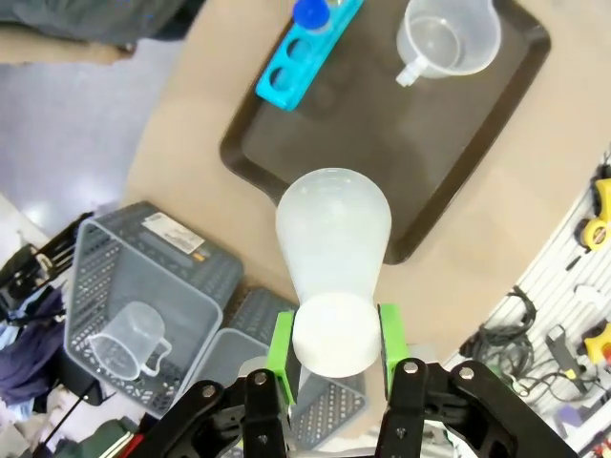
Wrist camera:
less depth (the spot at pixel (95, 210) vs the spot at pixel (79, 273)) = spot at pixel (79, 273)
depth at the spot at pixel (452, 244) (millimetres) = 460
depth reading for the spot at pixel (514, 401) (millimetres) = 77
